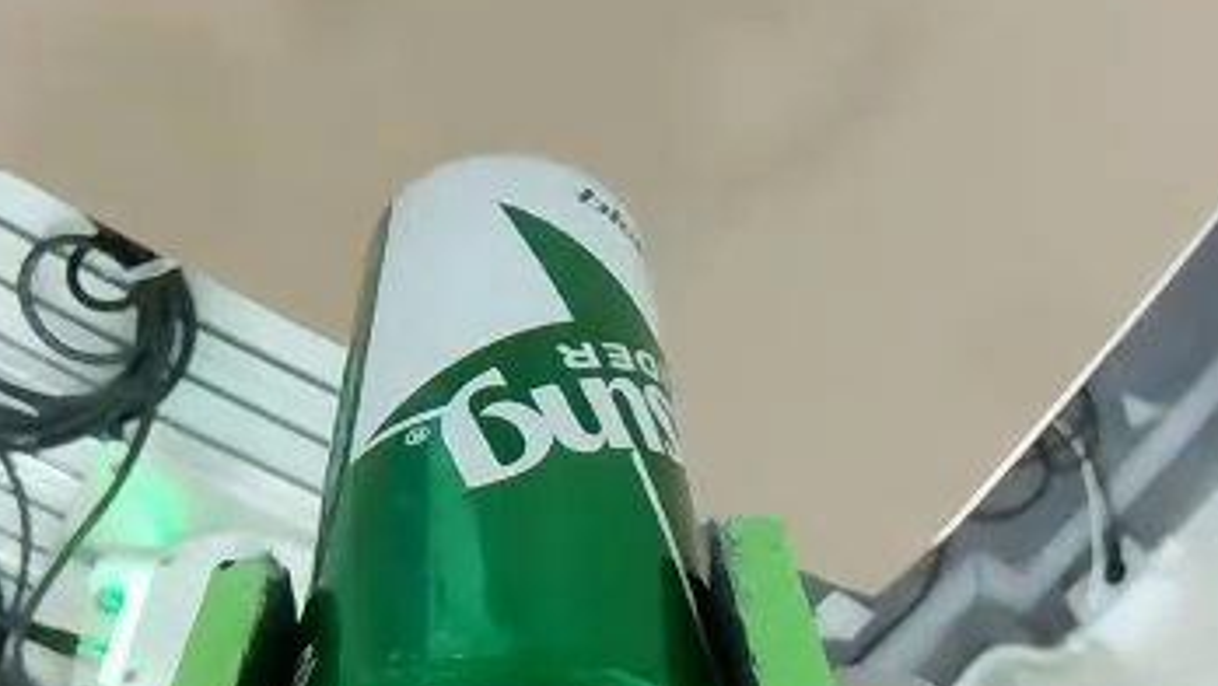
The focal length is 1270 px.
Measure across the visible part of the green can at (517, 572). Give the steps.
Physical span ≈ 4.2 cm
Edge pixels: (318, 547), (693, 595)
Span in pixels = √((693 − 318)² + (595 − 547)²) = 378 px
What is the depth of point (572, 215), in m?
0.191
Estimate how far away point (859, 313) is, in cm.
46.6
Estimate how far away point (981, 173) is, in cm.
44.5
